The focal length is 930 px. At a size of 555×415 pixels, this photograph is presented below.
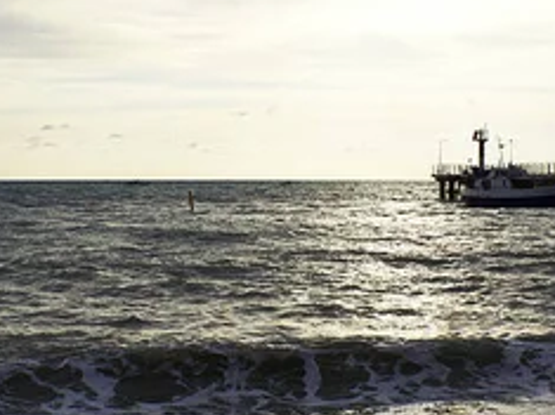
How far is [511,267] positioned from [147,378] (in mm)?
23475

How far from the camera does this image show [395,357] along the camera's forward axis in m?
17.4

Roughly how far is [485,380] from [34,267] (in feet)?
76.6

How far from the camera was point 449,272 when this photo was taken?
35831mm

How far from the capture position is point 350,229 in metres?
66.5

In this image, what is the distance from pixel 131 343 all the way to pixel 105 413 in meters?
5.12

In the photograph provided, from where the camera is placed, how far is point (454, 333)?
19.8 metres

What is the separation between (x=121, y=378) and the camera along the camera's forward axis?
16.2 m

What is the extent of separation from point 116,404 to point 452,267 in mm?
25222

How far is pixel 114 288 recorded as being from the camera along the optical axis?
95.8ft

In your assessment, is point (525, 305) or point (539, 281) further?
point (539, 281)

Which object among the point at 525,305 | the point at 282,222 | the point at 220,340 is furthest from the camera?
the point at 282,222

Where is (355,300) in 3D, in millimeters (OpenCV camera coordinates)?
(2223, 2664, 26293)

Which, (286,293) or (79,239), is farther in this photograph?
(79,239)

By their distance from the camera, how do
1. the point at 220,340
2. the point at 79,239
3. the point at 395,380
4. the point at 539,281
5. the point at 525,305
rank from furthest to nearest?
the point at 79,239
the point at 539,281
the point at 525,305
the point at 220,340
the point at 395,380

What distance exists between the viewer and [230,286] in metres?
30.0

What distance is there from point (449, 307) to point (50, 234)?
36.2 m

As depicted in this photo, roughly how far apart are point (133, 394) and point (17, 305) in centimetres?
1091

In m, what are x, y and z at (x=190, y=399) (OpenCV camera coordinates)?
(-1.39, 3.09, 14.89)

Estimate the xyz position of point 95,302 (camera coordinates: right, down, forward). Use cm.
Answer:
(-498, 265, 2581)

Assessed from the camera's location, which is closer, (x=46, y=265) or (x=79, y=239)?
(x=46, y=265)

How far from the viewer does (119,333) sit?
20395 millimetres

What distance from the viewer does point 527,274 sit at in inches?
1327
